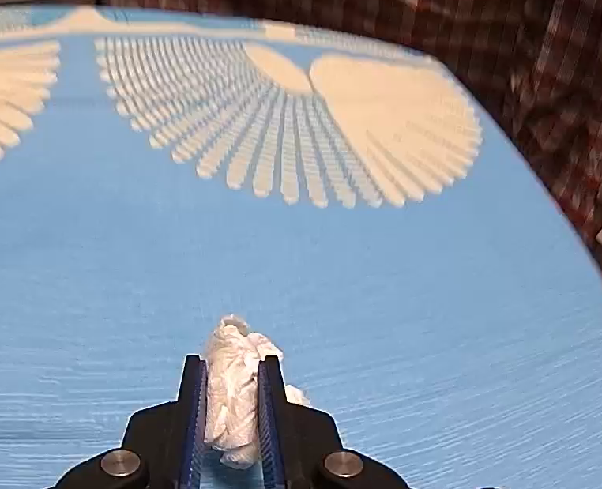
How far off is the point at x=528, y=257 from whoever took this picture?
Answer: 239 mm
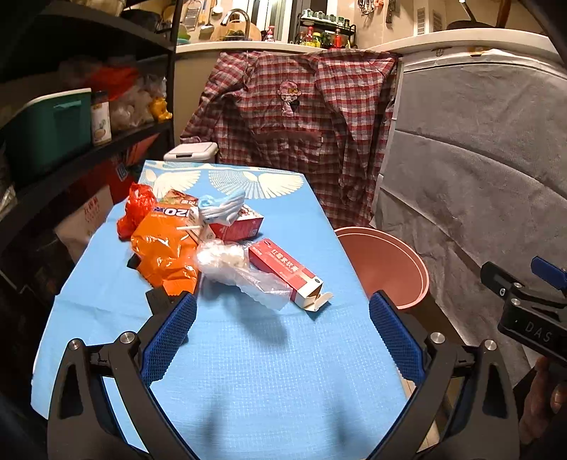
How far off is the point at x=185, y=80 from whoever took this picture?
Answer: 717 mm
